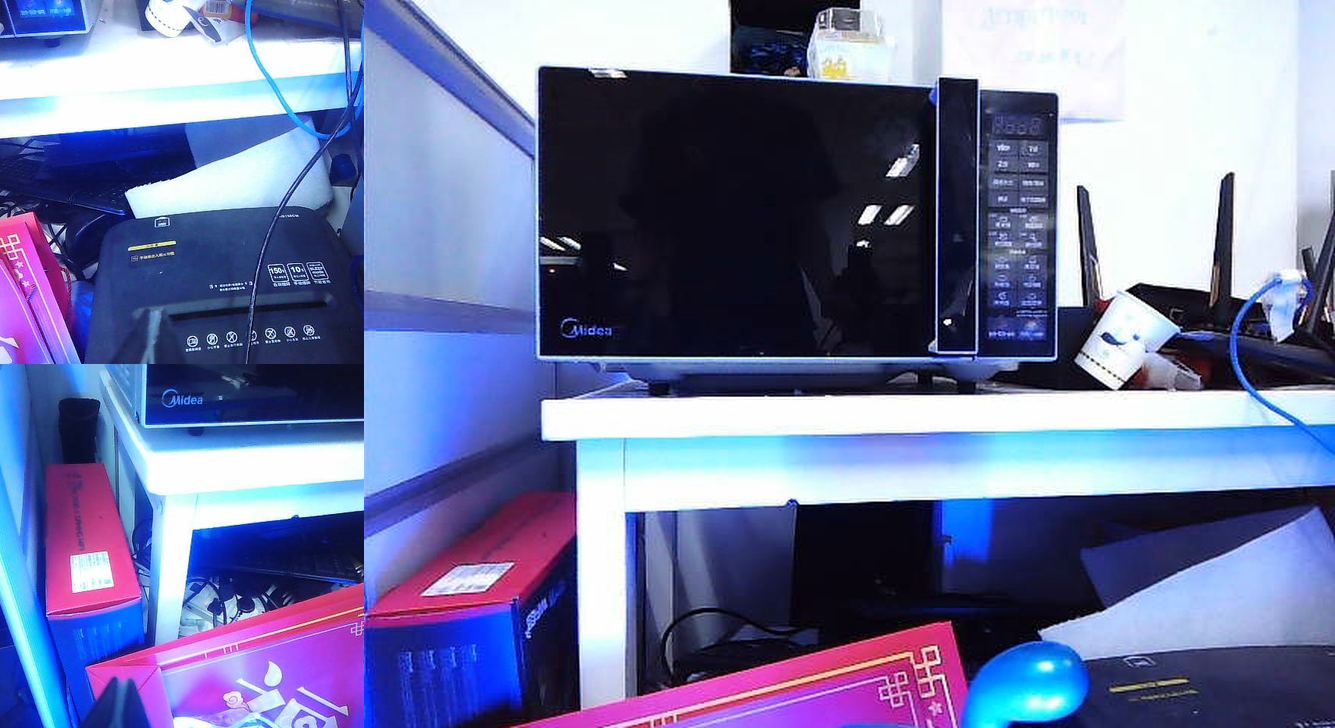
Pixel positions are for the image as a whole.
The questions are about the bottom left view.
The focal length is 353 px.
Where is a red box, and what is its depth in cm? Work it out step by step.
Pixel: (87, 565)
Opposite edges: (46, 593), (139, 585)
Size in pixels = √((139 − 46)² + (593 − 585)²) = 93 px
True size ≈ 10.9 cm
Depth = focal length × true size / size in pixels = 353 × 10.9 / 93 = 41.4 cm
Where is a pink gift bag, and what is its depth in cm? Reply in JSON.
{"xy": [276, 665], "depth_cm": 47.4}
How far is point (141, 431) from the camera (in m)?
0.40
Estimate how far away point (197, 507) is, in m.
0.40
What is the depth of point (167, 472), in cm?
35.2
